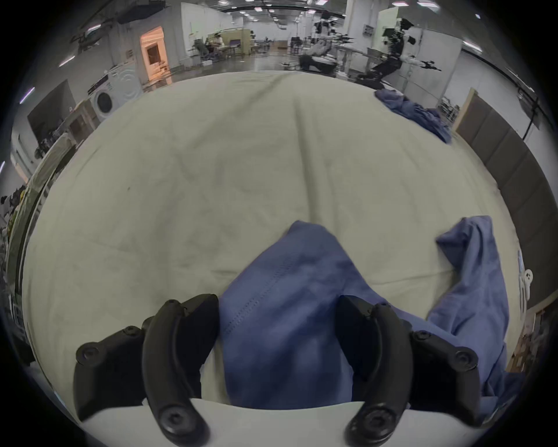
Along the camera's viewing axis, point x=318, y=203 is 5 inches out.
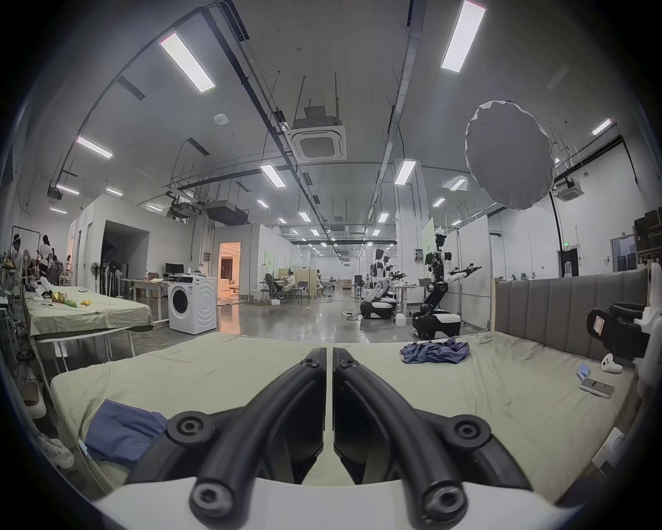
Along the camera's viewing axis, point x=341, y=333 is 124 inches out.
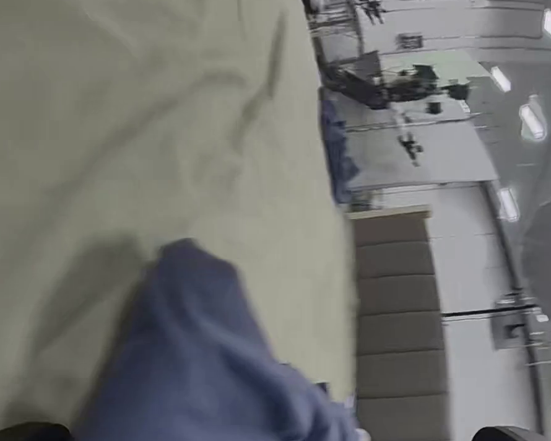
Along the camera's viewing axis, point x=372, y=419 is 41 inches out.
